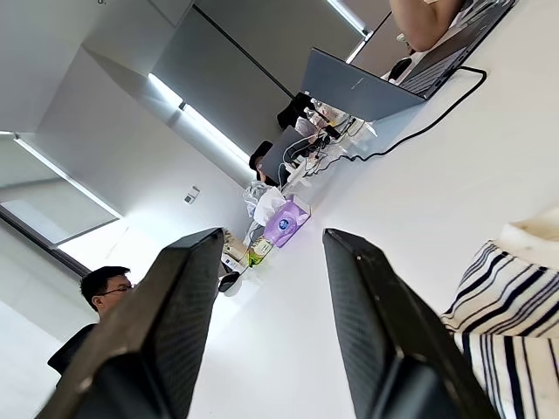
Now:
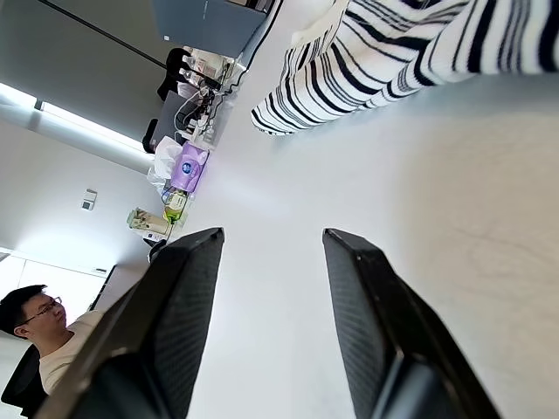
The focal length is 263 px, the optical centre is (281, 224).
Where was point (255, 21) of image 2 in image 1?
[406, 101]
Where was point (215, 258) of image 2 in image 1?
on the gripper
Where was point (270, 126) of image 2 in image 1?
hidden
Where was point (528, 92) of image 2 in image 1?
out of view
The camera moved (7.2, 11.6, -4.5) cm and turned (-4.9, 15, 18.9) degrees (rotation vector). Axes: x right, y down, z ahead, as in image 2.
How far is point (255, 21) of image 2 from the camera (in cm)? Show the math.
Same point in image 1: (406, 101)
Lens distortion: small
Corrected for the turn = (406, 101) rotated by (4.9, -15, -18.9) degrees = (287, 59)
Parallax in y = 59 − 21 = 38 px
Pixels from centre = 59 − 224 = -165 px
Depth = (focal length × move down − pixels from centre × move ahead) / parallax = (263 × 11.6 − (-165) × (-4.5)) / 38 = (3050.8 − 742.5) / 38 = 2308.3 / 38 = 60.7 cm
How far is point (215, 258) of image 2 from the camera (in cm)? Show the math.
Same point in image 1: it moves with the camera, so can't triangulate
Estimated depth ≈ 9.2 cm
